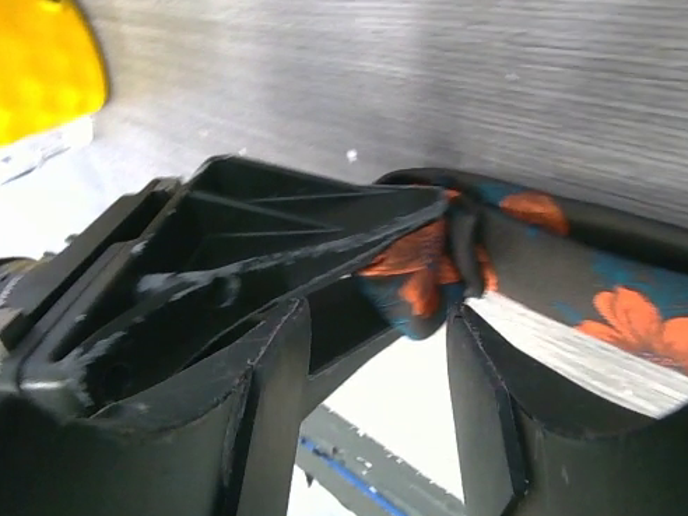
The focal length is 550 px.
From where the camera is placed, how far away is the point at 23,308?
5.30 inches

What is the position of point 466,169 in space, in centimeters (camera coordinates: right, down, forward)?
(4.2, -3.0, 18.3)

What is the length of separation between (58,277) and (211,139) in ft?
0.543

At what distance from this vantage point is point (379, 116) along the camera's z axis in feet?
0.655

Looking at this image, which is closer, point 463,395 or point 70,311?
point 463,395

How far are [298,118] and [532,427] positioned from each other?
0.638 ft

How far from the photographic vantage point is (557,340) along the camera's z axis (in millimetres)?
189

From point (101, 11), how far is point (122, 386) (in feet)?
0.875

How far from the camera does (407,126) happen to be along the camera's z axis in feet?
0.631

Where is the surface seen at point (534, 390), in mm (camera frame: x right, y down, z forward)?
(29, 20, 82)

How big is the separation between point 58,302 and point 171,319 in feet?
0.093

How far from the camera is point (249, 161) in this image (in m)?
0.192

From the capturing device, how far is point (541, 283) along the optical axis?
0.539 feet

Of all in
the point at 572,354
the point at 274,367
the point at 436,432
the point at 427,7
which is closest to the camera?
the point at 274,367

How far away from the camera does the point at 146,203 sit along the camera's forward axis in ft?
0.594

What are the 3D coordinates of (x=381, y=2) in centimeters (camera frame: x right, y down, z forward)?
(1.2, -8.3, 17.5)

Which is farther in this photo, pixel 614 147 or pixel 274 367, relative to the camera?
pixel 614 147

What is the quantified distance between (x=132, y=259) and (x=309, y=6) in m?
0.113

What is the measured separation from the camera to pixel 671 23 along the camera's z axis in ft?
0.388

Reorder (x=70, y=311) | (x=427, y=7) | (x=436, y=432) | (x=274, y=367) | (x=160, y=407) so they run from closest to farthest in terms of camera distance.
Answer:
1. (x=160, y=407)
2. (x=274, y=367)
3. (x=70, y=311)
4. (x=427, y=7)
5. (x=436, y=432)

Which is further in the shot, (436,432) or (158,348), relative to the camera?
(436,432)

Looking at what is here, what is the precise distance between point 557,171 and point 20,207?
763 mm

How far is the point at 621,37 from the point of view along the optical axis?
0.128 metres
